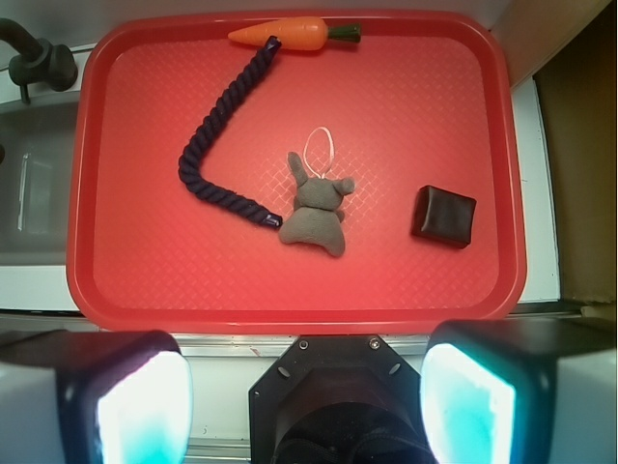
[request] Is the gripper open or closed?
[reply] Open
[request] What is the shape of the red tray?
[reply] Rectangular with rounded corners
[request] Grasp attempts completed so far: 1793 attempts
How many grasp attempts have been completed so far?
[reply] So far, 1793 grasp attempts have been completed.
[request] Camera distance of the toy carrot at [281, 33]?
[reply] Close to 0.298 meters.
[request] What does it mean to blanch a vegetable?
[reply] Blanching a vegetable means boiling it briefly and then cooling it quickly, usually in ice water.
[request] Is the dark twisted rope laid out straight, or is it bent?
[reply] The dark twisted rope is bent.
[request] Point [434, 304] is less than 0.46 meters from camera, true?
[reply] Yep
